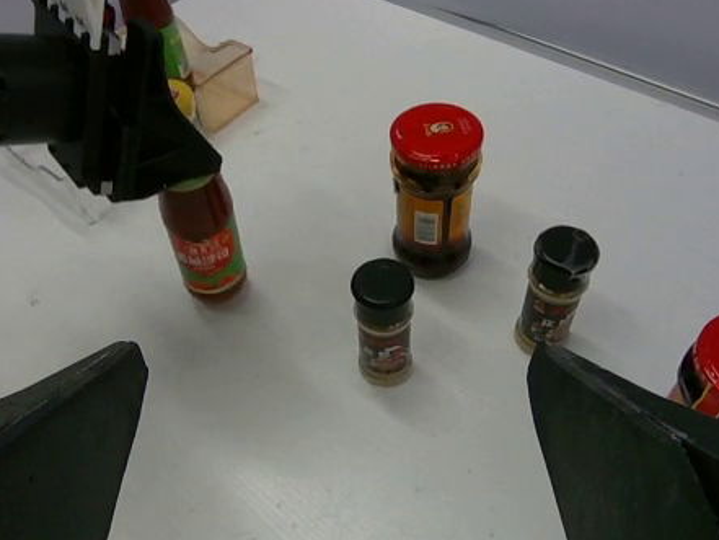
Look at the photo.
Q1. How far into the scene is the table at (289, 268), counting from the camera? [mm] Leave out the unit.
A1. 551

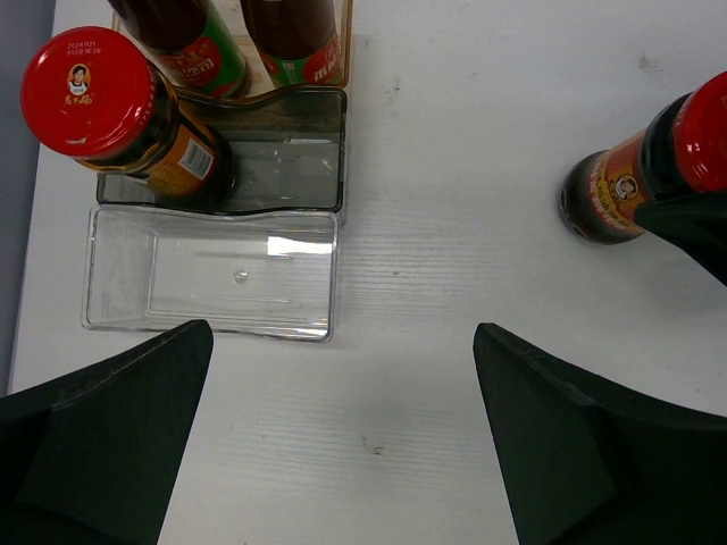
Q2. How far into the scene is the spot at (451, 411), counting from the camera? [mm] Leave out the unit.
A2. 319

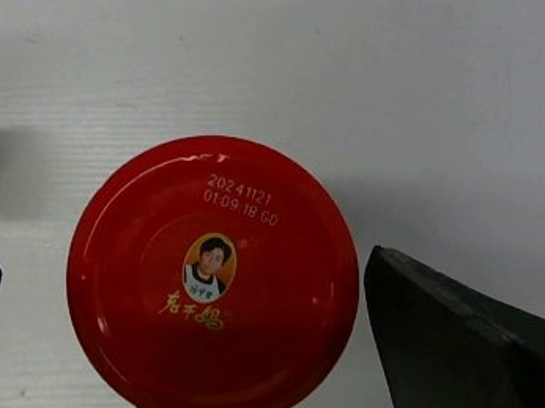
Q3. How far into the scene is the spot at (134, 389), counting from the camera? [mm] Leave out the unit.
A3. 136

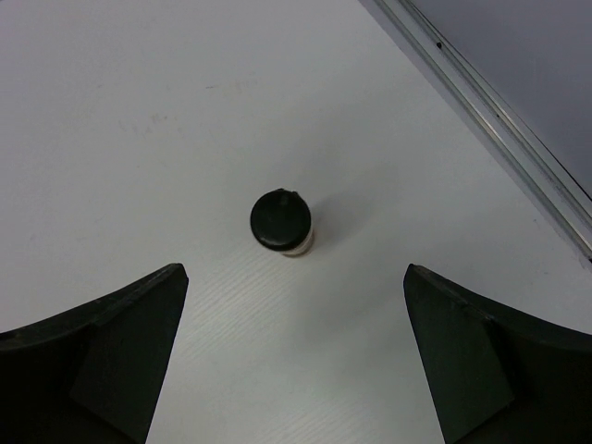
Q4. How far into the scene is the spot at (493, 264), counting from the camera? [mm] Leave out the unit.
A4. 322

